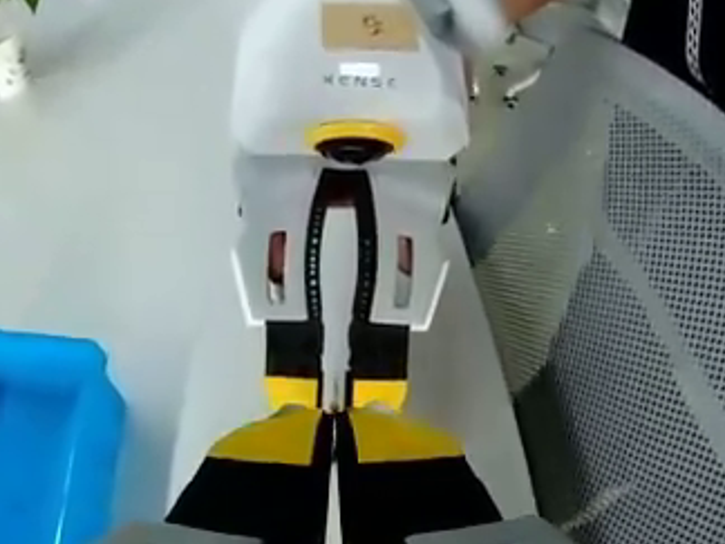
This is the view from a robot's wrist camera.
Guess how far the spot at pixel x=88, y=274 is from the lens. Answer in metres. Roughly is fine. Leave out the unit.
0.29
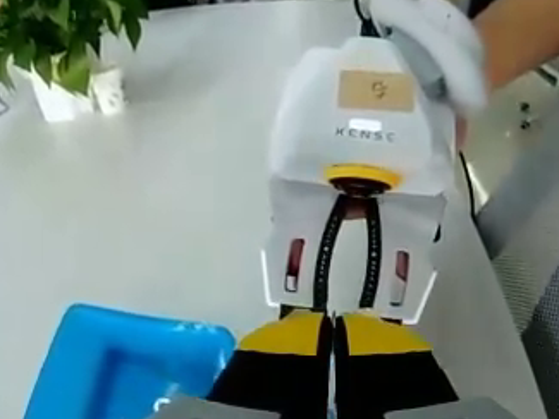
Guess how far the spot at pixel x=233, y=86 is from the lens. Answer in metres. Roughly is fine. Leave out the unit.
0.63
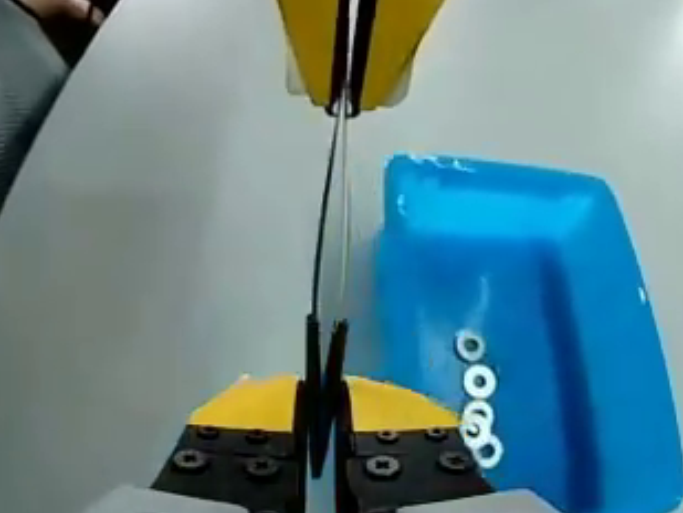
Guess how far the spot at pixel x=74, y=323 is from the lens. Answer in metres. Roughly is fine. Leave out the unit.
0.19
